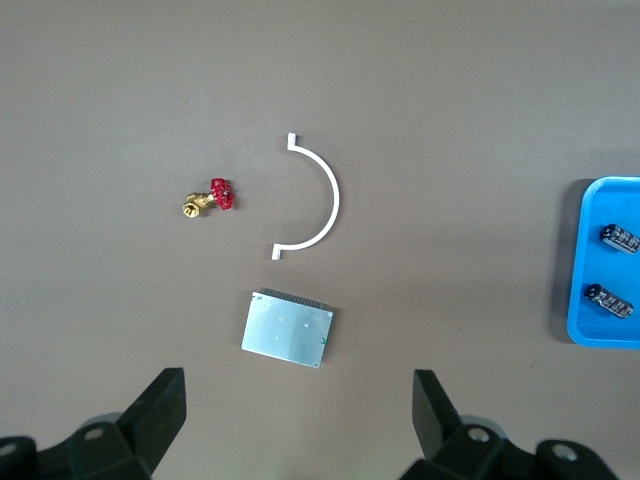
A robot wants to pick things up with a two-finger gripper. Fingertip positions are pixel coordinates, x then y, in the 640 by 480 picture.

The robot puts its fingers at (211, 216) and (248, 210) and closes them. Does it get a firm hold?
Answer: No

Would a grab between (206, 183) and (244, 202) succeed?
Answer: Yes

